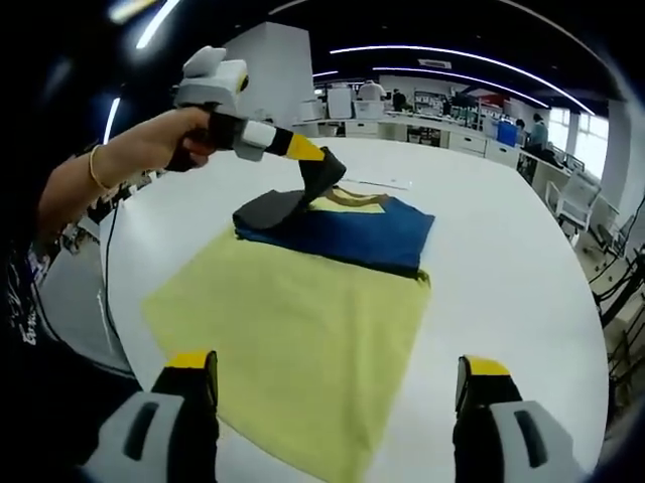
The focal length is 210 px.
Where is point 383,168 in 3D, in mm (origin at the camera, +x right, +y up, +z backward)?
(144, 256, -563)

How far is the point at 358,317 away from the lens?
0.211 m

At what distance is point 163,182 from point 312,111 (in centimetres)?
192.9

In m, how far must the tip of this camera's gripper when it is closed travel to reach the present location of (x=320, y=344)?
0.073

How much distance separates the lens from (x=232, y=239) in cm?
33.9

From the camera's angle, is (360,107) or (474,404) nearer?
(474,404)

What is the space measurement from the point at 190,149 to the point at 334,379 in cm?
25.7

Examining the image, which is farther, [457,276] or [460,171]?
[460,171]

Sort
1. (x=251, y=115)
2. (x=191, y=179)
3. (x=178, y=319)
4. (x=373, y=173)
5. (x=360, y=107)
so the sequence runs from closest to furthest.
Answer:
(x=178, y=319), (x=373, y=173), (x=191, y=179), (x=360, y=107), (x=251, y=115)

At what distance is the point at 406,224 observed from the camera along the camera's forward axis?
0.323 m

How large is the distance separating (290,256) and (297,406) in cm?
19.8

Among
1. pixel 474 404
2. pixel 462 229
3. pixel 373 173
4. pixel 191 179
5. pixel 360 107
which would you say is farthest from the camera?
pixel 360 107

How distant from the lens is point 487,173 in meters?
0.560

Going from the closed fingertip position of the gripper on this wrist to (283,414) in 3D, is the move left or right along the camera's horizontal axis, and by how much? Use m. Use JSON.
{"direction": "left", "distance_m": 0.053}

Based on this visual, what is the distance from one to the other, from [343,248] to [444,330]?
0.169 m

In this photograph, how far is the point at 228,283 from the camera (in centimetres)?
26.2

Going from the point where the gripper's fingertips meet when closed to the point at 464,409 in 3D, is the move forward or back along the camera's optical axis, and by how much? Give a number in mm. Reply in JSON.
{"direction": "back", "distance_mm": 69}

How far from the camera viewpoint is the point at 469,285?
226mm

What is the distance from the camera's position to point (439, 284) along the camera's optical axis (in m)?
0.233

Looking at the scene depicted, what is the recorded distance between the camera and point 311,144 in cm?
19.8

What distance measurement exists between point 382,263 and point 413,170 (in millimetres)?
423

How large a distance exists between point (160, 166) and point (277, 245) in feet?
0.665

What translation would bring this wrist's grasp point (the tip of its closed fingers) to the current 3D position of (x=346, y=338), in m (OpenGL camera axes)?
(0.001, -0.023, -0.066)

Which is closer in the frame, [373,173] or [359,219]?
[359,219]

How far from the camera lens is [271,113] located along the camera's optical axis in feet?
7.509

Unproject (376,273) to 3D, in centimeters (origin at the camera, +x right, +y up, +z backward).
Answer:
(5.2, -2.0, -25.5)

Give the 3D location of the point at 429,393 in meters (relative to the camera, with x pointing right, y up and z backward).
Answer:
(0.083, -0.117, -0.141)
